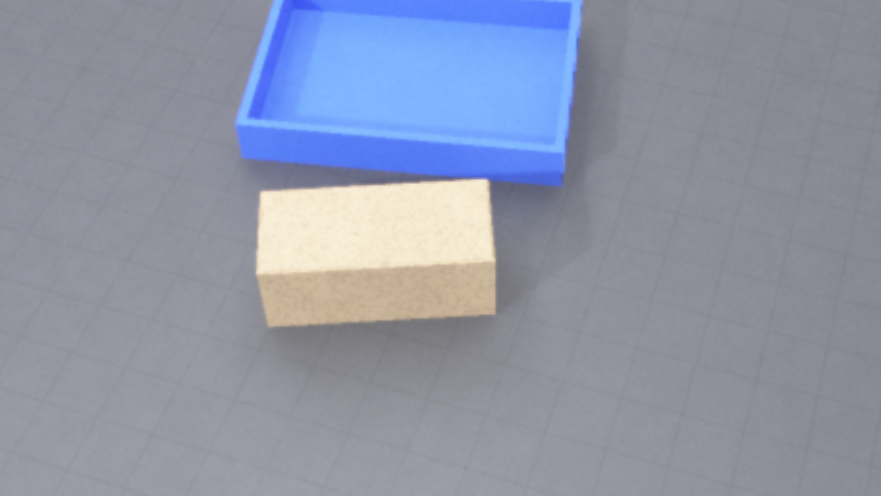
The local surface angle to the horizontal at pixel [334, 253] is 0°.
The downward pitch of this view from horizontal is 53°.
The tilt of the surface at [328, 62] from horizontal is 0°.
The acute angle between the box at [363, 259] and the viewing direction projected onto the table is 90°.
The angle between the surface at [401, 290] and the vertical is 0°.
